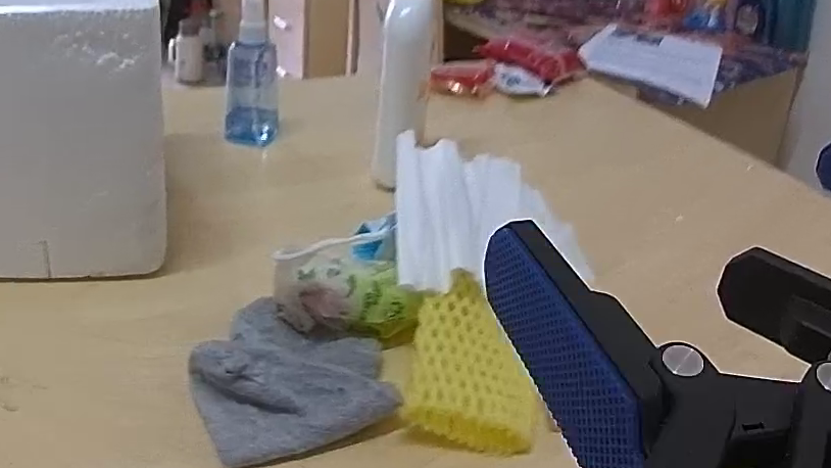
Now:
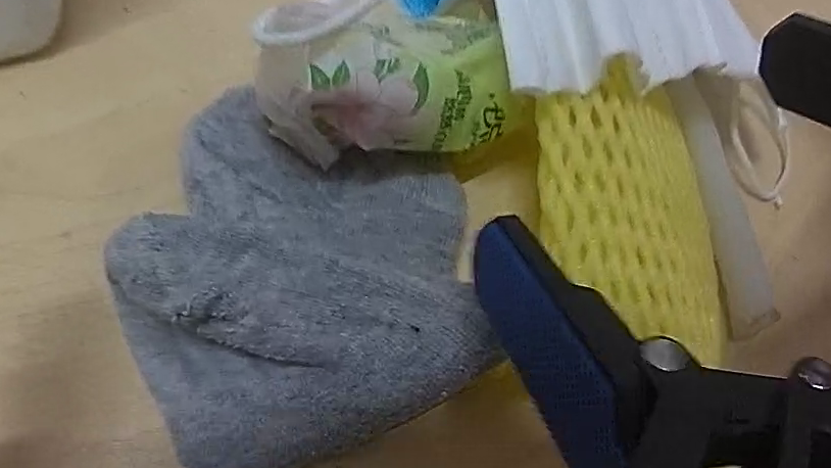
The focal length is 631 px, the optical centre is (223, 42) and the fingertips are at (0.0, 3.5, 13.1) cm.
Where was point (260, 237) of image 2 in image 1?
[269, 353]
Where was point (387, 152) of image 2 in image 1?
[337, 322]
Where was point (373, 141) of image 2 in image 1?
[328, 311]
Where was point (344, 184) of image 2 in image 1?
[317, 342]
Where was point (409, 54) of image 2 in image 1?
[348, 270]
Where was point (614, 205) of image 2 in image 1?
[456, 350]
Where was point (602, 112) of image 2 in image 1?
[456, 304]
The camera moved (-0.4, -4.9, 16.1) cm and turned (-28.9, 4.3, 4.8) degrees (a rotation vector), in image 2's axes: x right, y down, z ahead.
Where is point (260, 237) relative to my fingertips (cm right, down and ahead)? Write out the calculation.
In image 1: (269, 353)
Lens distortion: too large to triangulate
Depth ≈ 13.9 cm
Right of the camera = (x - centre x) · depth / focal length = (260 - 223) · 13.9 / 631 = 0.8 cm
Down from the camera = (y - centre y) · depth / focal length = (237 - 42) · 13.9 / 631 = 4.3 cm
Offset = (right, down, depth) - fingertips = (0.8, 4.3, 13.9) - (0.0, 3.5, 13.1) = (0.8, 0.8, 0.8) cm
Is that point where the fingertips would close? maybe
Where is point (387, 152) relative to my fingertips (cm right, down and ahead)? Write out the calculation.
In image 1: (337, 322)
Lens distortion: too large to triangulate
Depth ≈ 16.5 cm
Right of the camera ≈ 4.4 cm
Down from the camera ≈ 3.0 cm
Offset = (right, down, depth) - fingertips = (4.4, 3.0, 16.5) - (0.0, 3.5, 13.1) = (4.4, -0.5, 3.4) cm
Is that point where the fingertips would close? no
